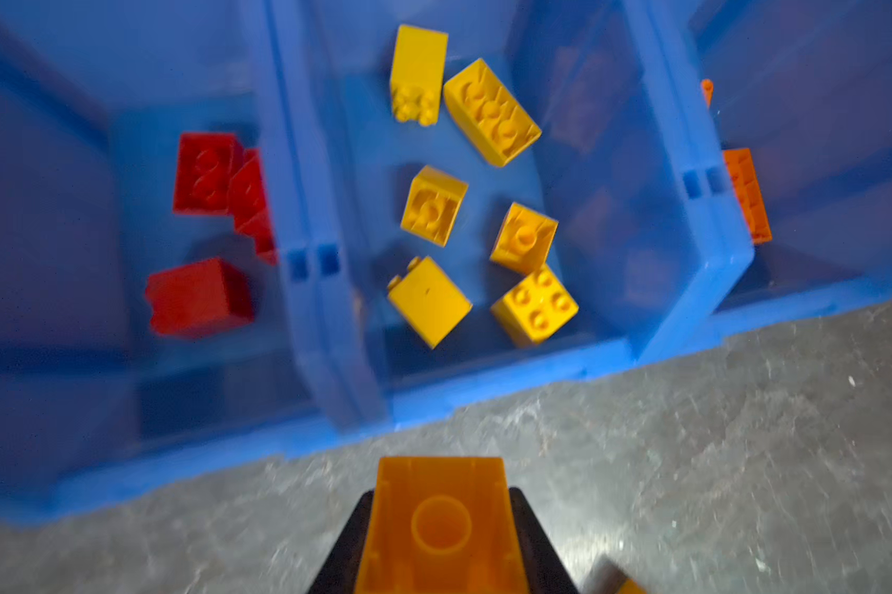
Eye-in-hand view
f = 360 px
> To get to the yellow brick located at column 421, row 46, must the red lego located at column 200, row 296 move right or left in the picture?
Right.
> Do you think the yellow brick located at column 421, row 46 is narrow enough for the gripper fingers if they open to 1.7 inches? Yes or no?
Yes.
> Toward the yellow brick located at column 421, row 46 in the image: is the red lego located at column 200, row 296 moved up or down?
Up.
